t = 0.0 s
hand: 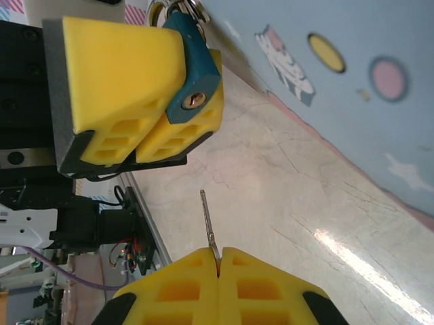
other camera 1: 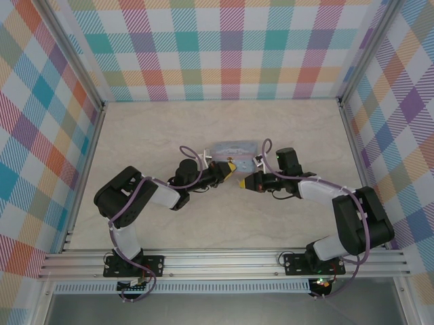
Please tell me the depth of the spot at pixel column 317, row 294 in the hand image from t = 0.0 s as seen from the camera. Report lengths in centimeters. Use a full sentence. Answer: The scene depth at the spot at pixel column 317, row 294 in the hand image from t = 0.0 s is 6 centimeters.
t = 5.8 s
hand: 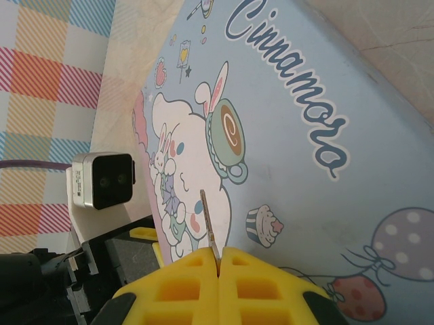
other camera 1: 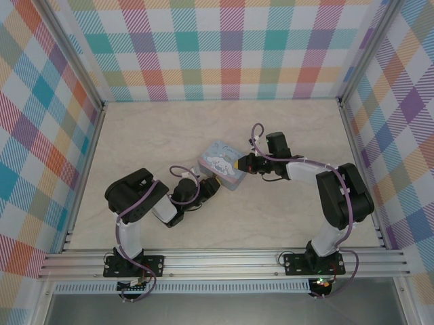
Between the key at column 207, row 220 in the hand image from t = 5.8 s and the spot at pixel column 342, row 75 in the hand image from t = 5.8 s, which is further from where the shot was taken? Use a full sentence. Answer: Depth comparison of the spot at pixel column 342, row 75 in the hand image from t = 5.8 s and the key at column 207, row 220 in the hand image from t = 5.8 s: the farther is the key at column 207, row 220 in the hand image from t = 5.8 s.
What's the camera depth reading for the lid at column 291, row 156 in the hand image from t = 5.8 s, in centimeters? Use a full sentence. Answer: In camera coordinates, the lid at column 291, row 156 in the hand image from t = 5.8 s has a depth of 9 centimeters.
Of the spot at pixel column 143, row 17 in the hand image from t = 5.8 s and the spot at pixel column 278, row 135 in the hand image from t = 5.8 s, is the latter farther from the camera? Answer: nope
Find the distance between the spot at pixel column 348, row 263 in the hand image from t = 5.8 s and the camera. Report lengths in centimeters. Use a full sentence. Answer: Measured from the camera, the spot at pixel column 348, row 263 in the hand image from t = 5.8 s is 7 centimeters away.
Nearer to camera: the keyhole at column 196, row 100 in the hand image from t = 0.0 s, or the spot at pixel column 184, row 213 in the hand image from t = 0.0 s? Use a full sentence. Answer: When the keyhole at column 196, row 100 in the hand image from t = 0.0 s and the spot at pixel column 184, row 213 in the hand image from t = 0.0 s are compared by distance to the camera, the closer is the keyhole at column 196, row 100 in the hand image from t = 0.0 s.
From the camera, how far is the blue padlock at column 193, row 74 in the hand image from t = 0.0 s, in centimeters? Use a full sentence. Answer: Seen from the camera, the blue padlock at column 193, row 74 in the hand image from t = 0.0 s lies at a depth of 7 centimeters.
